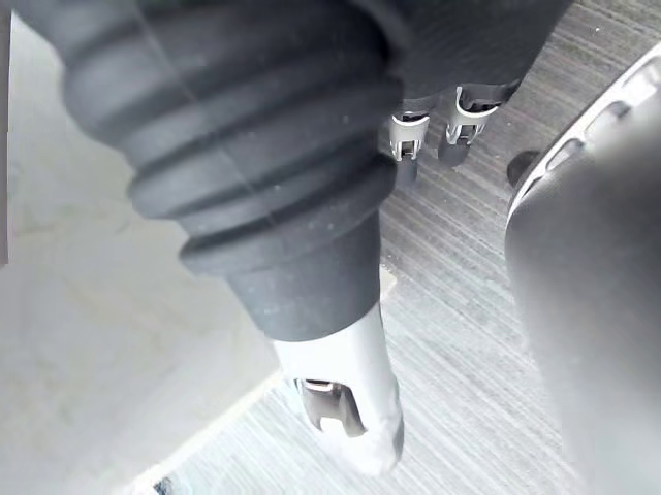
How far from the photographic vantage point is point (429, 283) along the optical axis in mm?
612

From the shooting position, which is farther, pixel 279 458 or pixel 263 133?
pixel 279 458

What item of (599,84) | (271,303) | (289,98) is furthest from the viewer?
(599,84)

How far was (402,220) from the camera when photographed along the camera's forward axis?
0.612 meters

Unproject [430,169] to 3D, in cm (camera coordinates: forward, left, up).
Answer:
(56.8, -19.5, 16.4)

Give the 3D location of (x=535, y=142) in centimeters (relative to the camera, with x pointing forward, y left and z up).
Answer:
(48.1, -32.8, 18.1)

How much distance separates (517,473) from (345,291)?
2.487ft

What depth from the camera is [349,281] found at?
0.269ft

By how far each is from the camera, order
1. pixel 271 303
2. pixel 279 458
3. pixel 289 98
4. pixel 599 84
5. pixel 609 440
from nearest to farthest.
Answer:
pixel 289 98, pixel 271 303, pixel 609 440, pixel 599 84, pixel 279 458

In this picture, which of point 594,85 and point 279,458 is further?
point 279,458

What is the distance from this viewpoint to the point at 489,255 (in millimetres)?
549

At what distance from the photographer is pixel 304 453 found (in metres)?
0.882

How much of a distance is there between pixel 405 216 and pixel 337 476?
2.357ft

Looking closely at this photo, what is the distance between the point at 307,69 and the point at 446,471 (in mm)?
841

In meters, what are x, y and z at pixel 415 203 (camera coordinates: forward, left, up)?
(0.593, -0.176, 0.107)

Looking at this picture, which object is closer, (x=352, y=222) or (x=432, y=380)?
(x=352, y=222)

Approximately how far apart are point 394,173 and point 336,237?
19 millimetres

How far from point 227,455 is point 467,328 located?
0.930 meters

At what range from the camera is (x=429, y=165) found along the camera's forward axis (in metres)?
0.568

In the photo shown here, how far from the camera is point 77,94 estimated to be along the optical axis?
6.0cm

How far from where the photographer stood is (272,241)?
5.6 centimetres

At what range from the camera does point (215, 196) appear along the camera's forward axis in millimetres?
52

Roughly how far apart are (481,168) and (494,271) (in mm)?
180
